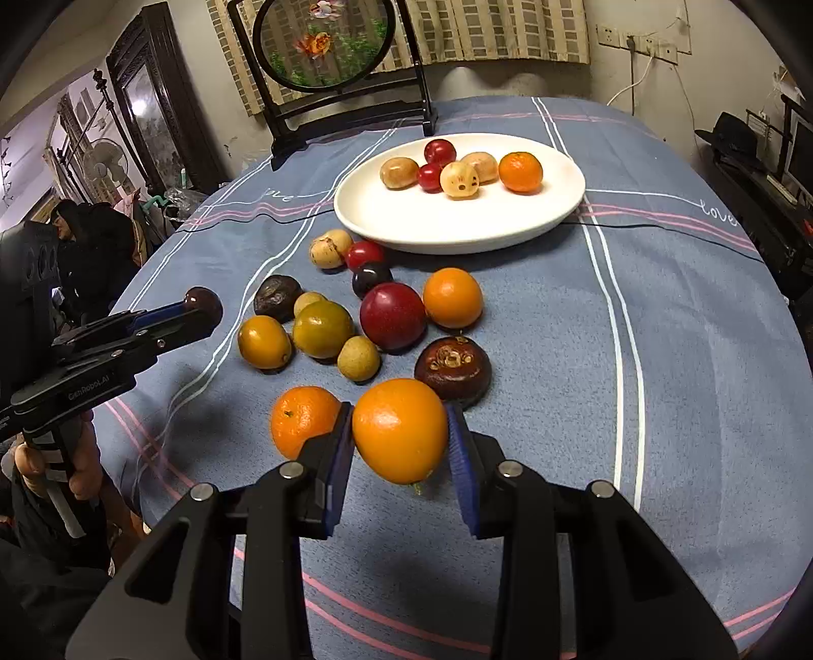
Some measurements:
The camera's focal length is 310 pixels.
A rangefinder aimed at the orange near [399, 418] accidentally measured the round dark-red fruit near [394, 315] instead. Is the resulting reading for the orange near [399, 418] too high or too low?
too high
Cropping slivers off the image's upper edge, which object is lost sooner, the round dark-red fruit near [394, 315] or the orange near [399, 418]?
the round dark-red fruit
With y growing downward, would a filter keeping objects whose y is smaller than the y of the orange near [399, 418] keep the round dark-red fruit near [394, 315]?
yes
